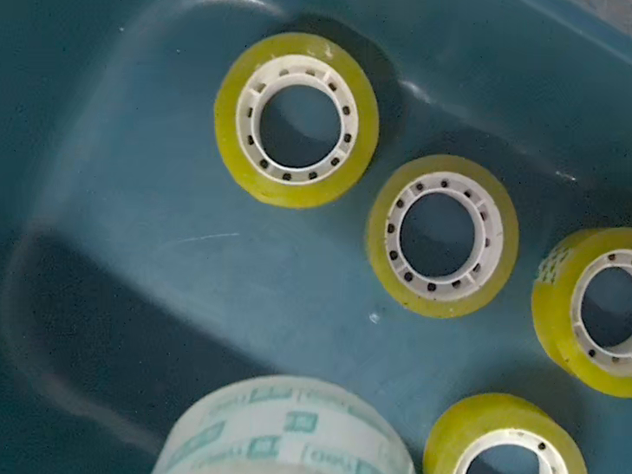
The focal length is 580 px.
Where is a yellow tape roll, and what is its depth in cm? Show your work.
Position in the image: (293, 59)
Endpoints: (214, 120), (379, 120)
Apparent size = 379 - 214 = 165 px
True size ≈ 4.8 cm
Depth = focal length * true size / apparent size = 580 * 4.8 / 165 = 16.9 cm
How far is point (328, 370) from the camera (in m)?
0.18
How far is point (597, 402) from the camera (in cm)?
18.9
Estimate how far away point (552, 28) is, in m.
0.14
